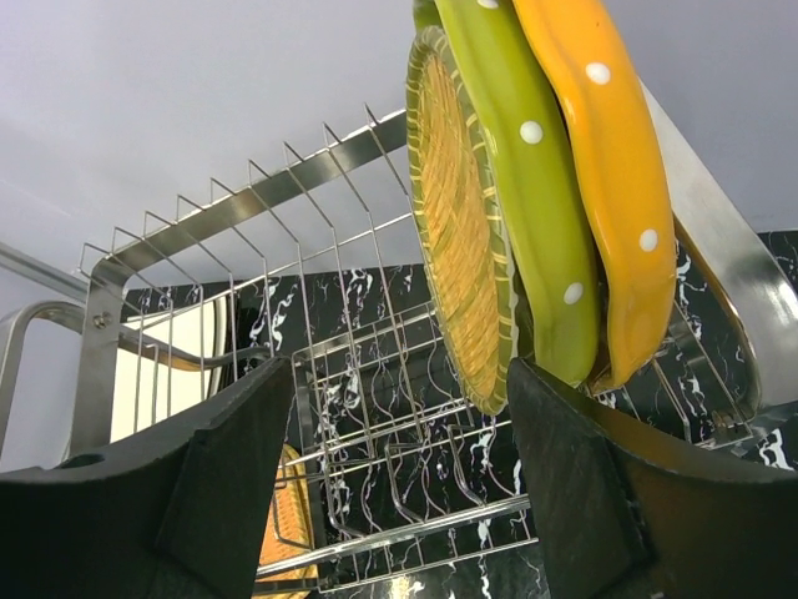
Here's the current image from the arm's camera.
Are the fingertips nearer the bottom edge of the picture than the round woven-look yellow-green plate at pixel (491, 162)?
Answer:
yes
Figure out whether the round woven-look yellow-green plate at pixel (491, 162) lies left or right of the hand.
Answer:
right
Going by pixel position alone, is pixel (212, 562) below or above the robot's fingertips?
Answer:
below
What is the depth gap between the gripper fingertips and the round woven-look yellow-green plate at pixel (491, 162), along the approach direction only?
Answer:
~4 centimeters
